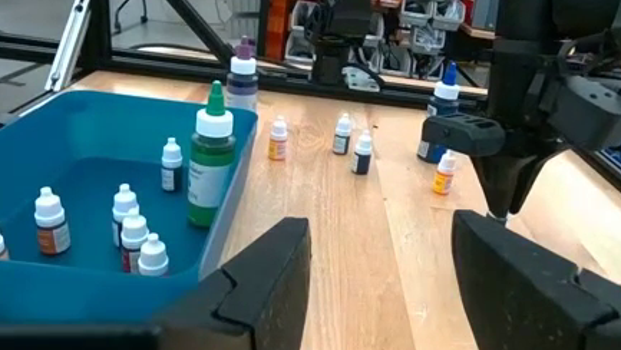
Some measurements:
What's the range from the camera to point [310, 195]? ~45.1cm
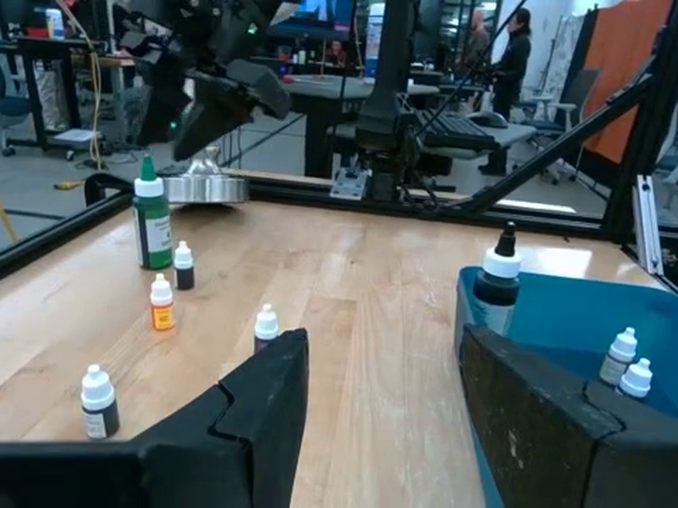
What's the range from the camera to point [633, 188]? ~65.9cm
